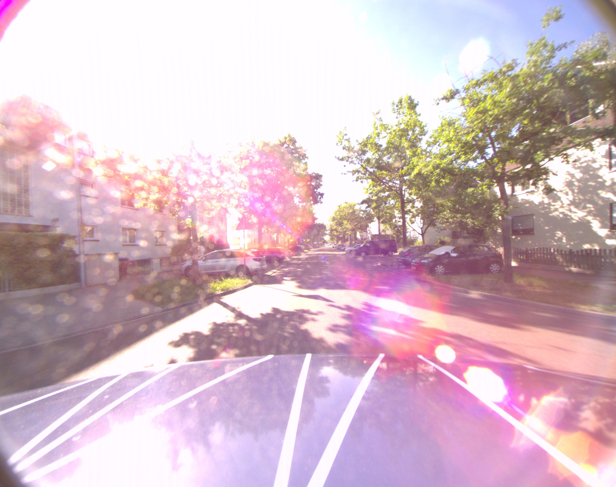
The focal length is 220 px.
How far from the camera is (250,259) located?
1132 centimetres

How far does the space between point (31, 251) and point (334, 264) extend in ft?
50.9

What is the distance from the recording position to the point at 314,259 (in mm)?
23661

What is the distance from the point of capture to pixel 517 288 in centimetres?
714

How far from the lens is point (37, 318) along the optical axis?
5.47 metres

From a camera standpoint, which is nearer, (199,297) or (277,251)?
(199,297)

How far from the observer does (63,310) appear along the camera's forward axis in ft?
20.0

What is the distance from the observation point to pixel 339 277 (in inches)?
427

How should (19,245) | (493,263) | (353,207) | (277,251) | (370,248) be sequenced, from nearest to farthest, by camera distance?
(19,245) < (493,263) < (277,251) < (370,248) < (353,207)

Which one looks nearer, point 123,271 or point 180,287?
point 180,287

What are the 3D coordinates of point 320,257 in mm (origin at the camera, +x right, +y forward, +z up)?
(1320, 26724, -1419)

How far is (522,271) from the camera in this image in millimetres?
10921

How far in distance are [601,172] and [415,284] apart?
10860 millimetres

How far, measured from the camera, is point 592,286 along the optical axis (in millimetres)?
7389

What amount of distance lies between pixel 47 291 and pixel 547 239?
24045 millimetres

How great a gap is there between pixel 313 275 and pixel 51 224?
1422 cm

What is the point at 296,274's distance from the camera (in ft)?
41.6

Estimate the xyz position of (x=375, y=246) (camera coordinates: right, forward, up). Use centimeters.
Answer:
(767, 2488, -5)

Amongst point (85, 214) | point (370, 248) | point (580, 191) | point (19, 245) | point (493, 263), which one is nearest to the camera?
point (19, 245)

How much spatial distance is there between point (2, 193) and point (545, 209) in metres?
28.5

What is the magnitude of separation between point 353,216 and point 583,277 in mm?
32502

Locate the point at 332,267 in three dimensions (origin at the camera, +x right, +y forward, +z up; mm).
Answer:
(1581, 15006, -1525)

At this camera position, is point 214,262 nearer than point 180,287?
No
